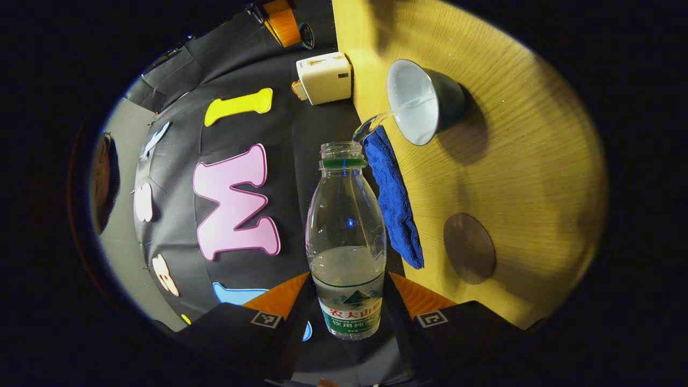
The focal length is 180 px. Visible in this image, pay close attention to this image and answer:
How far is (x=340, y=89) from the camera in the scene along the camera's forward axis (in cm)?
45.2

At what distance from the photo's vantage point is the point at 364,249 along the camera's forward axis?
107mm

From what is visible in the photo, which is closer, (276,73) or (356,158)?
(356,158)

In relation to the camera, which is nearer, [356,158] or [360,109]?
[356,158]

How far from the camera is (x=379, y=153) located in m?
0.357

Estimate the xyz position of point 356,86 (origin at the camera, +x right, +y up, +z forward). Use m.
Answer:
(0.036, 0.370, 0.415)

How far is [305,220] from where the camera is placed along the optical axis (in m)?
0.442

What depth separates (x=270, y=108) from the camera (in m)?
0.492

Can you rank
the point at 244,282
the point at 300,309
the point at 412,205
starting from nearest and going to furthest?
the point at 300,309 → the point at 412,205 → the point at 244,282

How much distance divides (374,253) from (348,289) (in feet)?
0.116

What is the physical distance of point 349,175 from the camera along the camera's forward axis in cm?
11.0

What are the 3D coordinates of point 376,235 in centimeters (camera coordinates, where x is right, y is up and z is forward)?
(2.1, -2.9, 11.1)

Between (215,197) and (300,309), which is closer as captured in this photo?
(300,309)

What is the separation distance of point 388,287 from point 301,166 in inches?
16.93

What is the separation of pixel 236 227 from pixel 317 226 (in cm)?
42.4

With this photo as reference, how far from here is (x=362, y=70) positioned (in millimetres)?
302

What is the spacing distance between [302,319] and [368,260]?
6.7 cm

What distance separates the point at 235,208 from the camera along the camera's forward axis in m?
0.422

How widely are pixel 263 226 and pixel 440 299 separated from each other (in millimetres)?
441

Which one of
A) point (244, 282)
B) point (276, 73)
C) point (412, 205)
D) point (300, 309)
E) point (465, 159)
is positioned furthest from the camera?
point (276, 73)

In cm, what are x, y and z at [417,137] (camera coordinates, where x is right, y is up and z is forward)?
(4.6, 4.2, 9.6)

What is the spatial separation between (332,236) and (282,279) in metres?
0.407

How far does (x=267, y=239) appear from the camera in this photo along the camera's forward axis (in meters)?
0.414
